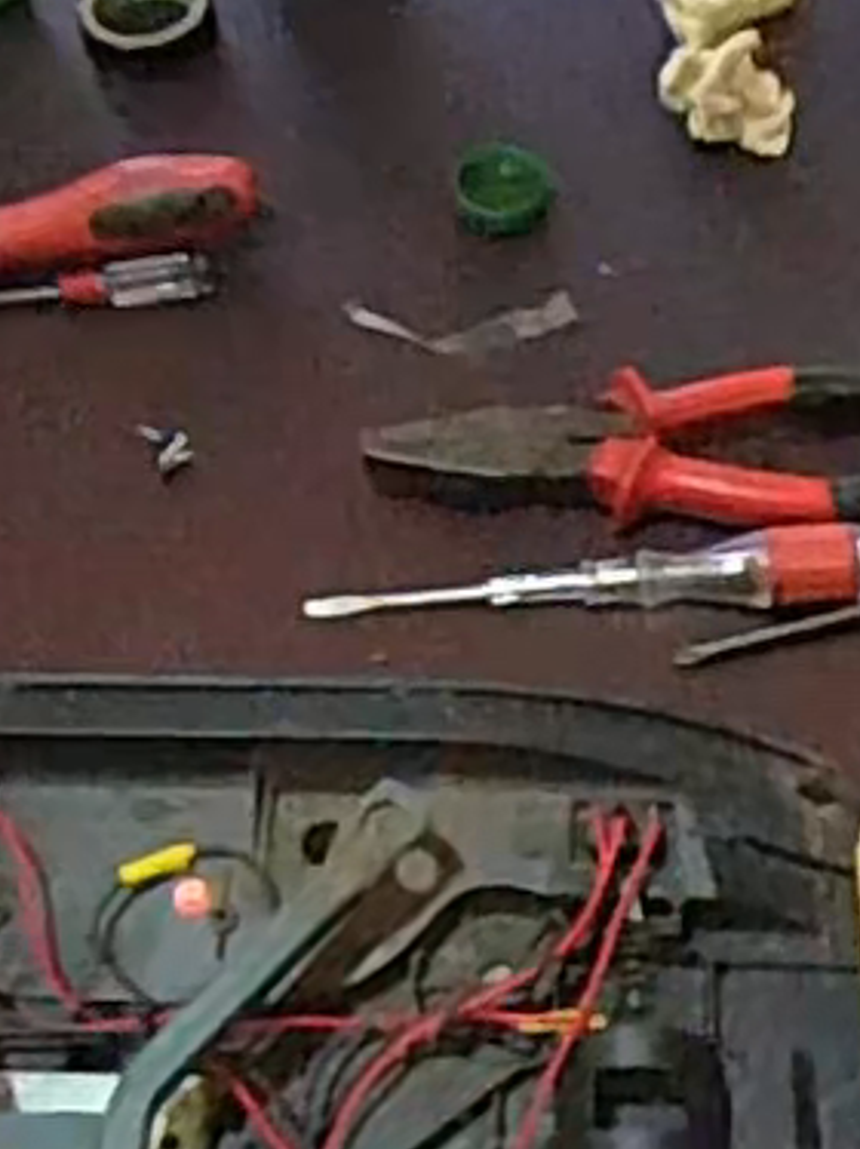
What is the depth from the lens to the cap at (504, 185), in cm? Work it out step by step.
Edge pixels: (453, 191), (554, 191)
Physical size across the view ≈ 3.5 cm
Size in the image = 554 − 453 = 101 px
Focal length ≈ 1810 px
Depth = focal length × physical size / size in the image = 1810 × 3.5 / 101 = 62.7 cm
